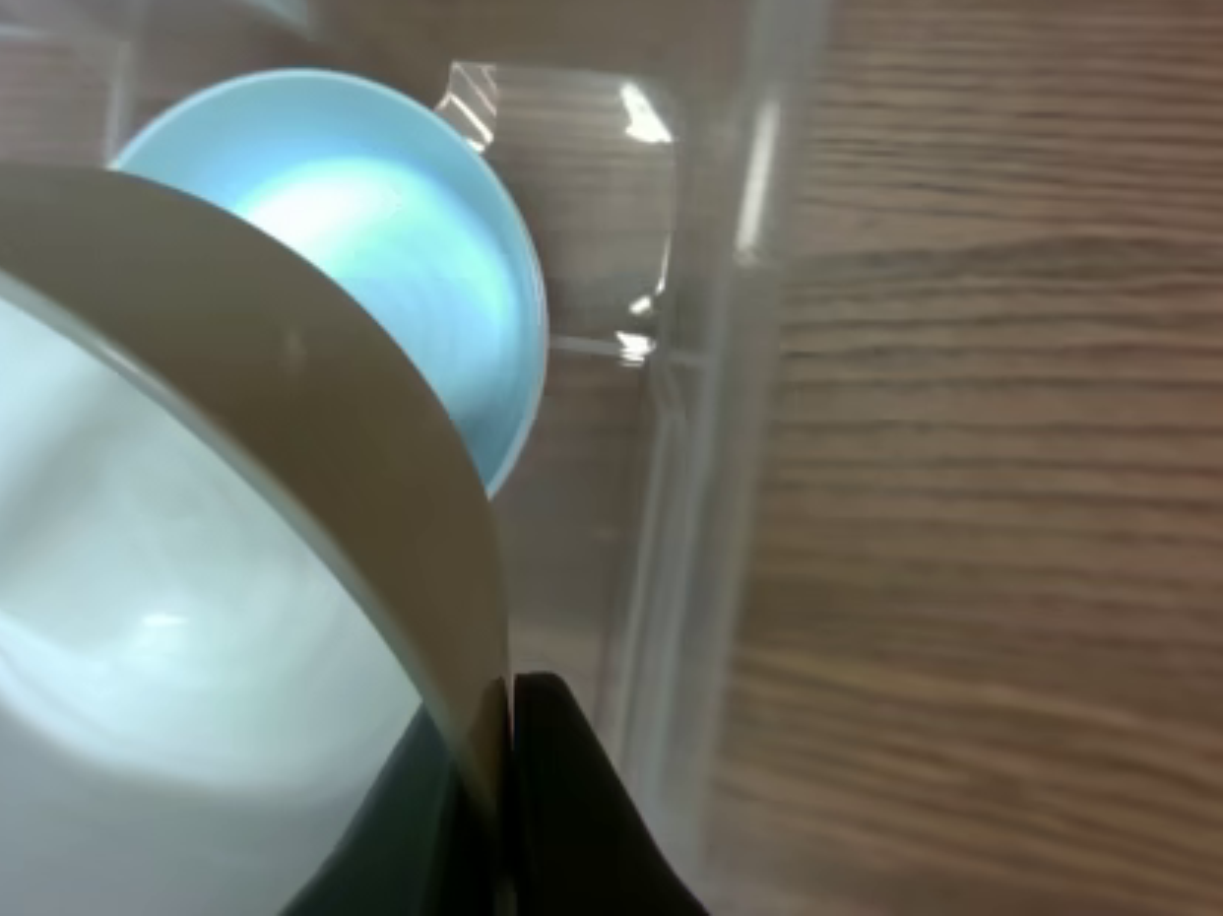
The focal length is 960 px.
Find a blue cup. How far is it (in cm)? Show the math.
Location: (302, 149)
Endpoints: (214, 86), (543, 374)
Span in the image = sqrt((543 - 214)**2 + (374 - 86)**2) = 437 px
Real span ~ 10.5 cm
Depth = focal length * real span / span in the image = 960 * 10.5 / 437 = 23.1 cm
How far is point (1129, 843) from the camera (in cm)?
24.8
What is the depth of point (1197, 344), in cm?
24.2
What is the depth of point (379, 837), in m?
0.063
